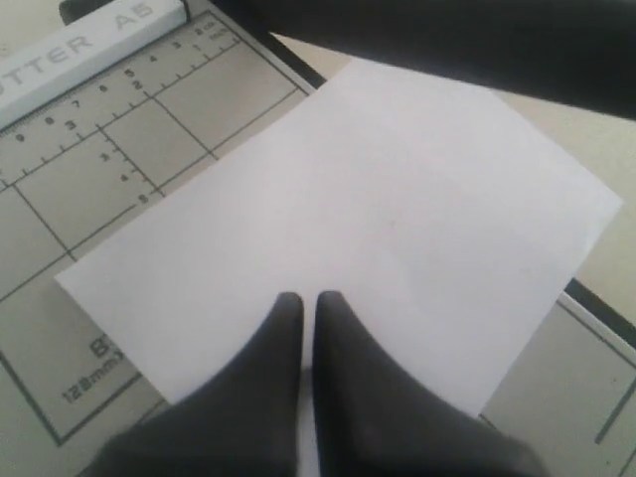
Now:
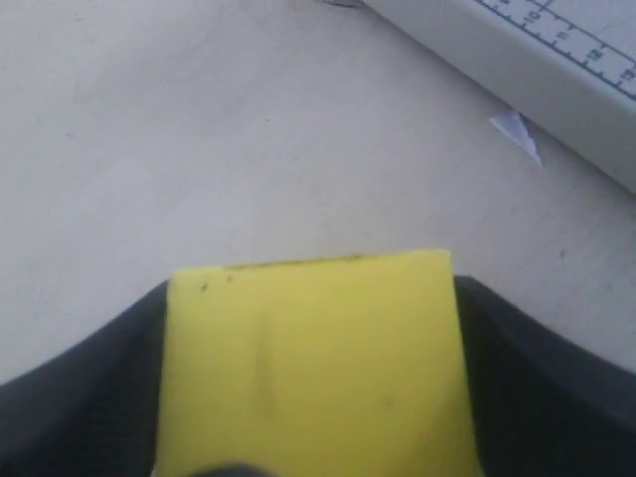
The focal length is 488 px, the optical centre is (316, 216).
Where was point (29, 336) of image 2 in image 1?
out of view
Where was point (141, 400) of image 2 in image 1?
on the gripper
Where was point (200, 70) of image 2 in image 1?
out of view
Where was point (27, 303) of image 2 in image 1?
out of view
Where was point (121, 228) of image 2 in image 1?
out of view
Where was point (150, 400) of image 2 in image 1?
on the gripper
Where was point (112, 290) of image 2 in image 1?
out of view
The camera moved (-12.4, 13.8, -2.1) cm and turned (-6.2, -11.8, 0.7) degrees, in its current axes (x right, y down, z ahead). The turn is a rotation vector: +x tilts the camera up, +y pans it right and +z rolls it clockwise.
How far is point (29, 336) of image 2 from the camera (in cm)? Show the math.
In image 1: out of view, so can't triangulate
Depth by eye ≈ 16.8 cm
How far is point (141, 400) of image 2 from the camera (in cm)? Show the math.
In image 1: it moves with the camera, so can't triangulate
Depth by eye ≈ 6.9 cm
